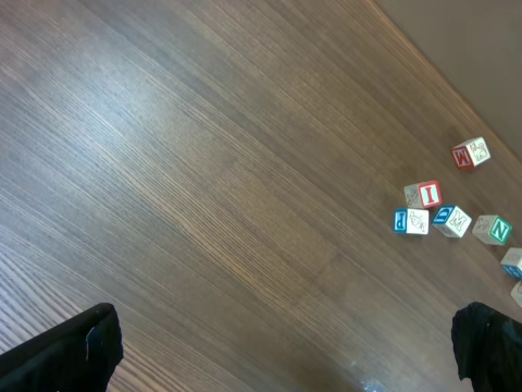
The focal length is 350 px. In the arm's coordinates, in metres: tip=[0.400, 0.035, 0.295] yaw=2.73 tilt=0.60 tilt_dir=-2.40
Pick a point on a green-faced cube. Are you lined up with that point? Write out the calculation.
Green-faced cube: at (492, 230)
Going straight down, the gripper lands at: (217, 249)
Offset right in the image: about 0.350 m
Offset up in the image: about 0.026 m
Image right, in the arm's axes = (cos(yaw), sin(yaw)) = (cos(2.73), sin(2.73)) = (-0.916, 0.400)
Image up, in the arm's axes = (-sin(yaw), cos(yaw)) = (-0.400, -0.916)
Move = offset right * image right + offset up * image up = 0.350 * (-0.916, 0.400) + 0.026 * (-0.400, -0.916) = (-0.331, 0.116) m
New position = tip + move = (0.400, 0.035) + (-0.331, 0.116) = (0.069, 0.151) m
Distance to move = sqrt((-0.331)^2 + 0.116^2) = 0.351 m
Lined up (within 0.02 m)? 0.351 >= 0.02, so no
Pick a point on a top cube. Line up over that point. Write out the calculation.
Top cube: at (470, 152)
Going straight down, the gripper lands at: (217, 249)
Offset right in the image: about 0.317 m
Offset up in the image: about 0.126 m
Image right, in the arm's axes = (cos(yaw), sin(yaw)) = (cos(2.73), sin(2.73)) = (-0.916, 0.400)
Image up, in the arm's axes = (-sin(yaw), cos(yaw)) = (-0.400, -0.916)
Move = offset right * image right + offset up * image up = 0.317 * (-0.916, 0.400) + 0.126 * (-0.400, -0.916) = (-0.341, 0.011) m
New position = tip + move = (0.400, 0.035) + (-0.341, 0.011) = (0.059, 0.046) m
Distance to move = sqrt((-0.341)^2 + 0.011^2) = 0.341 m
Lined up before moving (within 0.02 m)? 0.341 >= 0.02, so no
